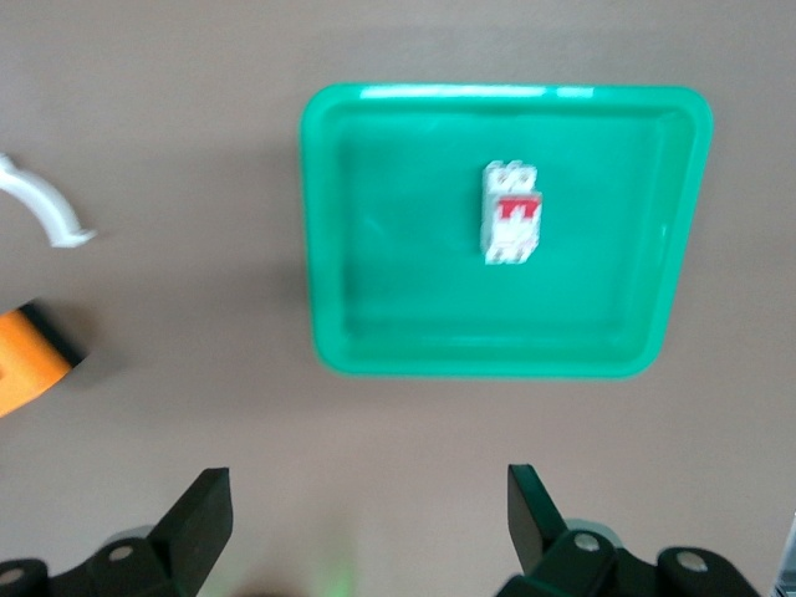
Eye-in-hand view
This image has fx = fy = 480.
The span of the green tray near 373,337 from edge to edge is 13.0 inches.
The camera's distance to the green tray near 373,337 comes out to 19.2 inches.
